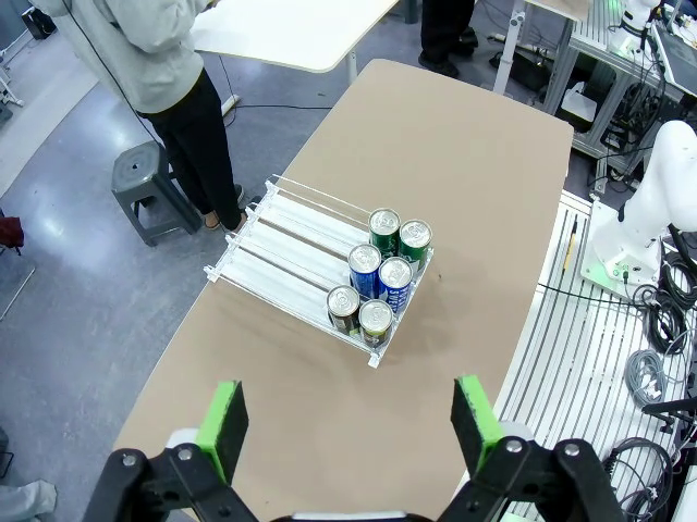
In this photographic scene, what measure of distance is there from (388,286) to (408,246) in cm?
7.3

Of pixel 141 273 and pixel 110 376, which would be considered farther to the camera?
pixel 141 273

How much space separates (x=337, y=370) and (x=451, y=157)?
0.532m

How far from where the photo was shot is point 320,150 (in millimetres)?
883

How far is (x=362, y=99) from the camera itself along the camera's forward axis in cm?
95.1

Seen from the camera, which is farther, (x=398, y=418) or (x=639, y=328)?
(x=639, y=328)

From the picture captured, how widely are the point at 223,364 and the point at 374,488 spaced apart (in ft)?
1.149

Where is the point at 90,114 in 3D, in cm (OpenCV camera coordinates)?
(-200.4, -116.6, 242.2)

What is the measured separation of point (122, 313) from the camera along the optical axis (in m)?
1.704

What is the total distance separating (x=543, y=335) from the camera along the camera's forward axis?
2.630 feet

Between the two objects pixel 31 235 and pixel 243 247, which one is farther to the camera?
pixel 31 235

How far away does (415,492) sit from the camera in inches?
22.68

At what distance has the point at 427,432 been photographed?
61.9 cm

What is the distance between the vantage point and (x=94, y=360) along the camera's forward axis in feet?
5.253

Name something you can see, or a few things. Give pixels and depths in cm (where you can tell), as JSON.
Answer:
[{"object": "matte tan table", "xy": [436, 131], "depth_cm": 88.8}, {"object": "white wire dispenser", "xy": [284, 241]}]

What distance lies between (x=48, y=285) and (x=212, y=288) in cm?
181.1

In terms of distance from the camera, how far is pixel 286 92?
7.458 ft

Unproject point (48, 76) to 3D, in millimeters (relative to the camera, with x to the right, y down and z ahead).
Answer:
(-3105, -1946, 2839)
